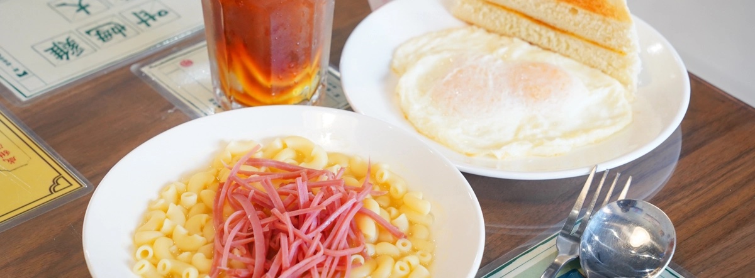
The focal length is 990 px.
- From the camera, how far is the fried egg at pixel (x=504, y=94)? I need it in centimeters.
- The depth is 56.0cm.
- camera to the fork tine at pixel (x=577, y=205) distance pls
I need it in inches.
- The depth is 19.2in.
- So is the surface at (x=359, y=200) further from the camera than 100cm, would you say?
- no
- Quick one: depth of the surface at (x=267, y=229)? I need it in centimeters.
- The surface at (x=267, y=229) sits about 43.5cm away.
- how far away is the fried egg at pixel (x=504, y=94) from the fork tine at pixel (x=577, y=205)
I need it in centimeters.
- I'd say 9.6cm.
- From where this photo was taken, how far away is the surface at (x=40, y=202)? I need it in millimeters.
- About 486mm.
